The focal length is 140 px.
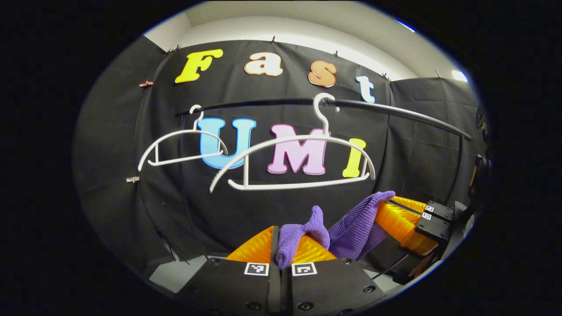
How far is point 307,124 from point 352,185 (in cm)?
60.4

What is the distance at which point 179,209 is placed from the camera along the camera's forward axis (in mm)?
748

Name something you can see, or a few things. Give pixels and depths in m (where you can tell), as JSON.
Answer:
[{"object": "purple garment", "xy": [351, 224]}, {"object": "black rail", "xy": [395, 113], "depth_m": 0.182}]

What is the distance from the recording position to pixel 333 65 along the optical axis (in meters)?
0.748

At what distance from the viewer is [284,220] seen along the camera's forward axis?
0.881m

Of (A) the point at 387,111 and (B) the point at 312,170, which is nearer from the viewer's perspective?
(A) the point at 387,111

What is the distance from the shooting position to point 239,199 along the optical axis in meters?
0.798

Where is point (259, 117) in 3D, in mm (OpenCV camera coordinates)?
(-122, -268, 733)

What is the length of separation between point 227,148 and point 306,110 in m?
0.518

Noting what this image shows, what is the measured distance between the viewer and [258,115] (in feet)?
2.395

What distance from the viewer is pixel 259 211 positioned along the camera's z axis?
0.835 meters

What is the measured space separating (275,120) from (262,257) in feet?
2.473

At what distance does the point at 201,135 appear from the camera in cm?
67.9

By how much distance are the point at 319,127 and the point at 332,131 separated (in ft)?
0.312

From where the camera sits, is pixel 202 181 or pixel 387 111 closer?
pixel 387 111

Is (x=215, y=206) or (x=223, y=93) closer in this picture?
(x=223, y=93)

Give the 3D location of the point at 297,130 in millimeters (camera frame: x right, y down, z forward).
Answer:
(89, -197, 787)

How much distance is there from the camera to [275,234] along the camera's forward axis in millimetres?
114
